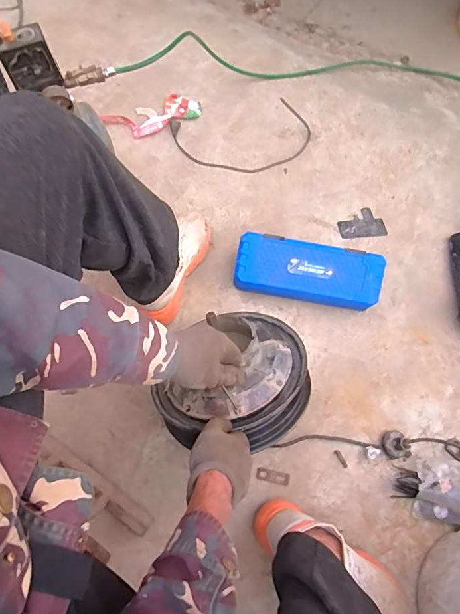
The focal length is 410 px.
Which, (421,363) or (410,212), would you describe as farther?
(410,212)

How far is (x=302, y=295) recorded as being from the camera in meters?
0.86

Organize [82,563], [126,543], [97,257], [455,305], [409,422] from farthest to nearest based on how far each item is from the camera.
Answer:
[455,305], [409,422], [126,543], [97,257], [82,563]

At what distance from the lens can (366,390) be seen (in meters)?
0.83

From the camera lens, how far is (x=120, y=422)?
2.589 feet

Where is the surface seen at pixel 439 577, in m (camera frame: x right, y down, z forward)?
(0.339, 0.438, 0.658)

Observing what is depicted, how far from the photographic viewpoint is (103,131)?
0.86 meters

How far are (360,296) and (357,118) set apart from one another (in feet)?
1.91

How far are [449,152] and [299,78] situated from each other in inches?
18.34

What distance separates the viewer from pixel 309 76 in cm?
120.5

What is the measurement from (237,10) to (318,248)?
3.233 ft

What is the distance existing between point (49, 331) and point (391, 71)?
1337 mm

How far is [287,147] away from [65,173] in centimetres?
79.5

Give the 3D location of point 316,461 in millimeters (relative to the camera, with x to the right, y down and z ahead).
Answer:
(163, 292, 771)

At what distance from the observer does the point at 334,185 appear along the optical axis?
1.05 metres

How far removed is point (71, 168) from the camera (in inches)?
16.86

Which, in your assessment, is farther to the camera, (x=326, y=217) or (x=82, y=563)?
(x=326, y=217)

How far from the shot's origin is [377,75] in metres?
1.26

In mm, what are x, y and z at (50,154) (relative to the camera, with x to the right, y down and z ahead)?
(-174, -147, 401)

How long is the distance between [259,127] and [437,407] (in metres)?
0.81

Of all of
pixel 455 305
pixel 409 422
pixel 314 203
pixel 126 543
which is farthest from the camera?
pixel 314 203

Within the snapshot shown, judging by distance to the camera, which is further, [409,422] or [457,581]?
[409,422]

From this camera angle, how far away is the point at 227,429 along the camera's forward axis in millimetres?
578
